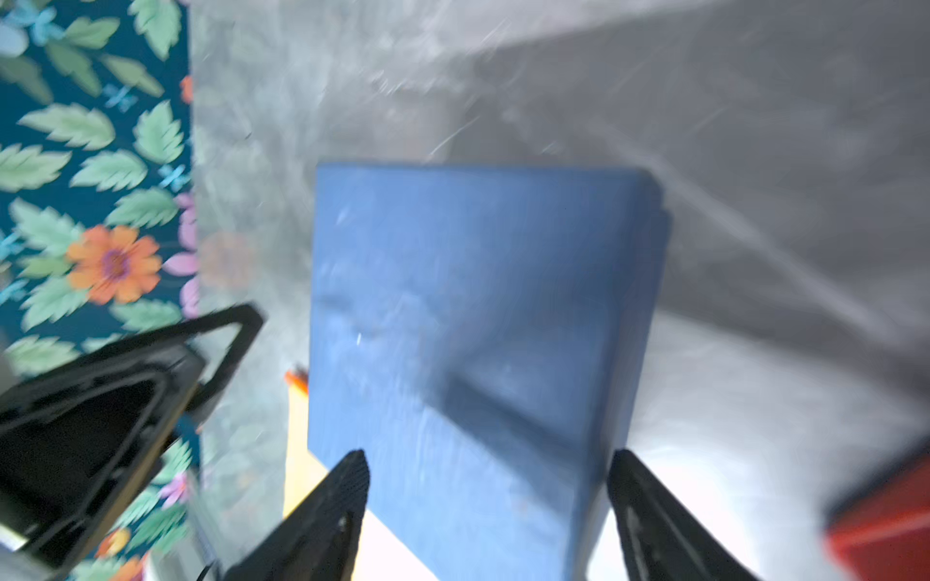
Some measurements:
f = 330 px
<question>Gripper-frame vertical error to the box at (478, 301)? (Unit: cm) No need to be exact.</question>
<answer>You'd move 4 cm up.</answer>
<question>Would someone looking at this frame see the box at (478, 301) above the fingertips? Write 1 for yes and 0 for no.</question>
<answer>1.</answer>
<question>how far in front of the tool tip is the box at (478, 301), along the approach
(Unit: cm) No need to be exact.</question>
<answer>2 cm in the pointing direction.</answer>
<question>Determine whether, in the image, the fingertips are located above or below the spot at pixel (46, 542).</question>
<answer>The fingertips appear above the spot at pixel (46, 542) in the image.</answer>
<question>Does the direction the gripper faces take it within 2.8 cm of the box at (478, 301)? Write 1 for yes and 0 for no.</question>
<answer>0</answer>
